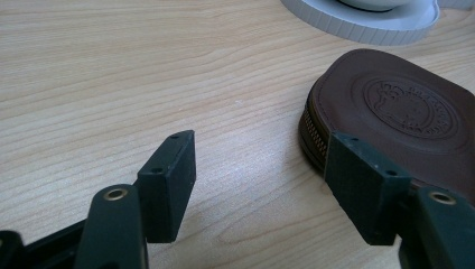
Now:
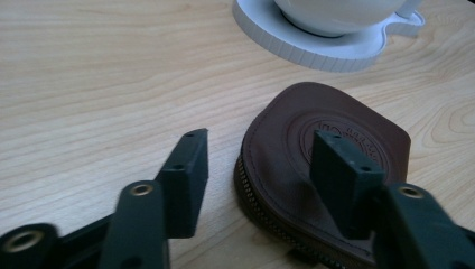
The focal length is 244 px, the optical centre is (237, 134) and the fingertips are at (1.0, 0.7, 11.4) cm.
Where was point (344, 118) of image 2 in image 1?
[405, 79]
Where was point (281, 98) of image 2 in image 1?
[337, 65]
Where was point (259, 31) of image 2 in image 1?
[307, 9]
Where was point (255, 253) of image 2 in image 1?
[324, 202]
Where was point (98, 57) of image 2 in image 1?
[162, 37]
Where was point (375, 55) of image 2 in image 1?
[428, 26]
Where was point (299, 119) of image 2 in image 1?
[360, 80]
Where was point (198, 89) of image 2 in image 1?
[255, 61]
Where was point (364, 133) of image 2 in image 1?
[428, 92]
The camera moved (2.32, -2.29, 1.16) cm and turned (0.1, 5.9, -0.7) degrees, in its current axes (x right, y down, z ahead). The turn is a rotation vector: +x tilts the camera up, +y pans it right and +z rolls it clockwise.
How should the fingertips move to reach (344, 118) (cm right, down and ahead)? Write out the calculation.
In image 1: (405, 79)
Lens distortion: small
With the camera's turn undone = (405, 79) rotated by (-0.1, -5.9, 0.7) degrees = (371, 85)
Shift in y = 85 − 118 = -33 px
Pixels from centre = 85 − 134 = -49 px
Depth = (focal length × move down − pixels from centre × move ahead) ÷ shift = (244 × (-2.29) − (-49) × 1.16) ÷ (-33) = (-558.76 − (-56.84)) ÷ (-33) = -501.92 ÷ (-33) = 15.2 cm
Right of the camera = (x − centre x) × depth ÷ focal length = (344 − 237) × 15.2 ÷ 244 = 6.7 cm
Down from the camera = (y − centre y) × depth ÷ focal length = (118 − 134) × 15.2 ÷ 244 = -1.0 cm
From the fingertips = (right, down, depth) − fingertips = (6.7, -1.0, 15.2) − (1.0, 0.7, 11.4) = (5.7, -1.7, 3.8) cm
Between the fingers? no
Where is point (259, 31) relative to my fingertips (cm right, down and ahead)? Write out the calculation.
In image 1: (307, 9)
Lens distortion: small
With the camera's turn undone = (307, 9) rotated by (-0.1, -5.9, 0.7) degrees = (282, 13)
Shift in x = 282 − 259 = 23 px
Pixels from centre = 282 − 237 = 45 px
Depth = (focal length × move right − pixels from centre × move ahead) ÷ shift = (244 × 2.32 − 45 × 1.16) ÷ 23 = (566.08 − 52.2) ÷ 23 = 513.88 ÷ 23 = 22.3 cm
Right of the camera = (x − centre x) × depth ÷ focal length = (259 − 237) × 22.3 ÷ 244 = 2.0 cm
Down from the camera = (y − centre y) × depth ÷ focal length = (31 − 134) × 22.3 ÷ 244 = -9.4 cm
From the fingertips = (right, down, depth) − fingertips = (2.0, -9.4, 22.3) − (1.0, 0.7, 11.4) = (1.0, -10.1, 10.9) cm
Between the fingers? no
